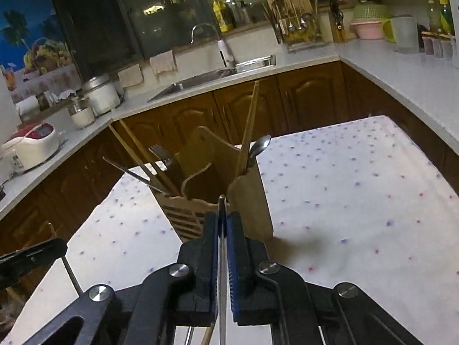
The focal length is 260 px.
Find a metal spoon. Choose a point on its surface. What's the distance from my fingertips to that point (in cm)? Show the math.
Where the fingertips would meet: pixel (220, 223), depth ≈ 12.9 cm
Metal spoon: pixel (260, 145), depth ≈ 29.8 cm
Ahead = object depth − fingertip depth = 29.8 − 12.9 = 16.9 cm
Right of the fingertips ≈ 4.8 cm
Down from the fingertips ≈ -4.4 cm
Distance = √(ahead² + right² + down²) = √(16.9² + 4.8² + (-4.4)²) = 18.1 cm
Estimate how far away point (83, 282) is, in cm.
38.5
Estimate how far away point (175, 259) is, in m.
0.389
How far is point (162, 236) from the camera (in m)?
0.452
